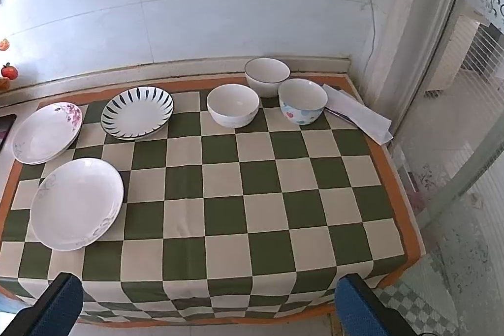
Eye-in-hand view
Q1. As a diptych made by cutting this image in two, which panel omits the leaf-patterned plate at (135, 112), left or right?
A1. right

Q2. Bucketing x into two bins where bin 0 is the right half, which does the leaf-patterned plate at (135, 112) fall in, column 1 or column 0?
A2. column 1

